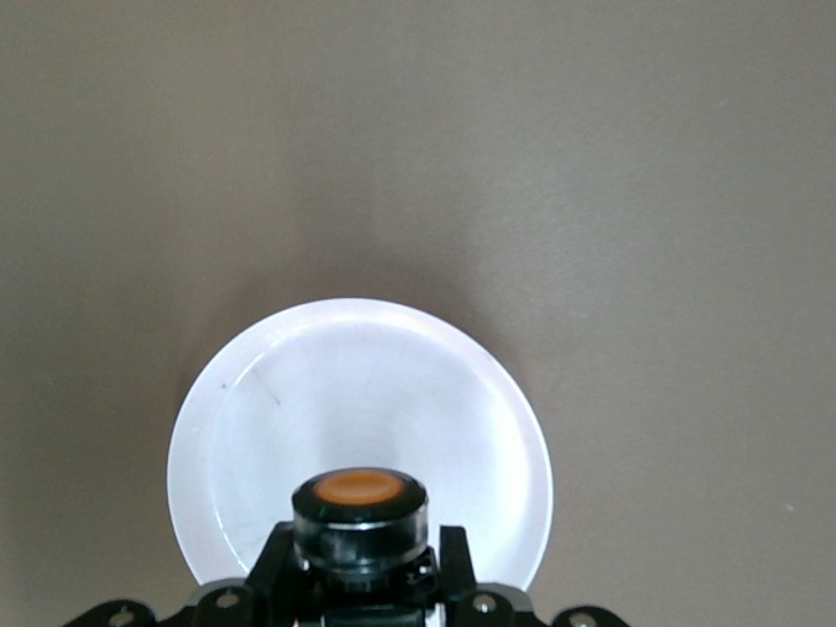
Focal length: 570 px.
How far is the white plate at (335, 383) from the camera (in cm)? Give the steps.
Physical span ≈ 17.8 cm
Edges: (173, 439), (544, 446)
Span in the image = √((544 − 173)² + (446 − 439)²) = 371 px
Depth = focal length × physical span / span in the image = 570 × 17.8 / 371 = 27.3 cm
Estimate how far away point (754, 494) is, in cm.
26.8
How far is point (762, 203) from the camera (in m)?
0.255
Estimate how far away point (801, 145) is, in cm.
25.1
